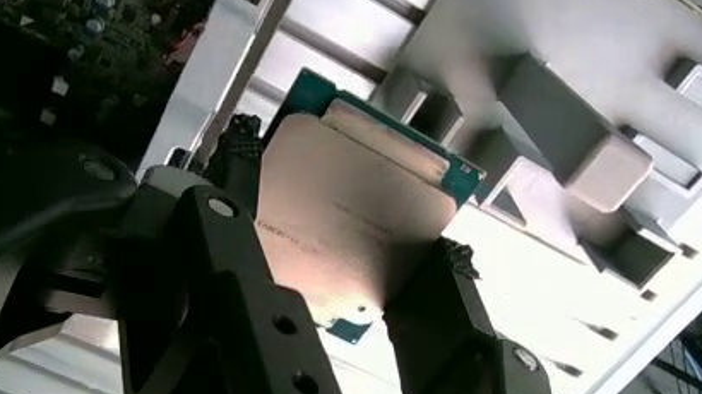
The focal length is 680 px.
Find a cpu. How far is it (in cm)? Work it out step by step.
Position in the image: (360, 221)
Opposite edges: (260, 161), (421, 258)
Size in pixels = sqrt((421 - 260)^2 + (258 - 161)^2) = 188 px
True size: about 4.1 cm
Distance = focal length * true size / size in pixels = 680 * 4.1 / 188 = 14.8 cm
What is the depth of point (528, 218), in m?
0.444
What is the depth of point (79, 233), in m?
0.100
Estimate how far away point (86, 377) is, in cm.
53.2
